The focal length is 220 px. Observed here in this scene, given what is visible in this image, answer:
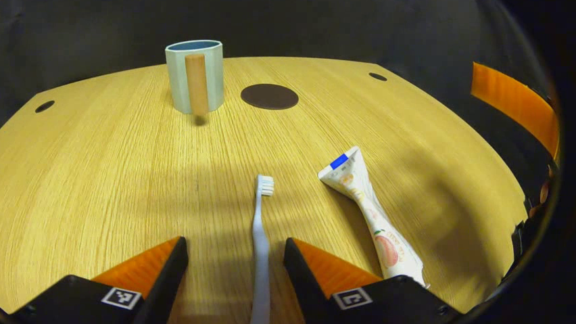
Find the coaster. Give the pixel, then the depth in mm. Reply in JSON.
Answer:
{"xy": [270, 97], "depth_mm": 297}

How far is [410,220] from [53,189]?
1.174ft

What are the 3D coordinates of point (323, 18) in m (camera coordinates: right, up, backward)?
(0.117, 0.392, -0.423)

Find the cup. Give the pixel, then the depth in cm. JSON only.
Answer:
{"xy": [194, 77], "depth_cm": 18.2}

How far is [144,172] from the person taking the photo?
166 millimetres

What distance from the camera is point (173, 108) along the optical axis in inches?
9.75

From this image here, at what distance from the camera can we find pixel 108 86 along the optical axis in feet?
0.91

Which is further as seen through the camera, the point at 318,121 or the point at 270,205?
the point at 318,121

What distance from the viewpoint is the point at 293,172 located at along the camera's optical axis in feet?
0.66

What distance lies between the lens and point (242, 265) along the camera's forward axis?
0.13 meters

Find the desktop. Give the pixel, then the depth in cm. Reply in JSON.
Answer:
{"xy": [69, 188], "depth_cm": 12.6}

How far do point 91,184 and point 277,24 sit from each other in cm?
50.0

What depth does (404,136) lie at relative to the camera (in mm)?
285

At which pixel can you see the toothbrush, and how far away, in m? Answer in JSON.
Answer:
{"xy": [260, 269], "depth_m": 0.129}

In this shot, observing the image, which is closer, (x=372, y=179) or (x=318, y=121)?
(x=372, y=179)

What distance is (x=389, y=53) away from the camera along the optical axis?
49.4 cm

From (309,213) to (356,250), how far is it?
0.05 meters

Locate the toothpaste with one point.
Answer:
(373, 218)

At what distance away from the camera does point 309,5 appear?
38.3cm

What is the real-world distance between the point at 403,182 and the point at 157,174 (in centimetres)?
25.2

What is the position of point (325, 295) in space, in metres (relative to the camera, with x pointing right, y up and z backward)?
(0.023, -0.071, -0.085)
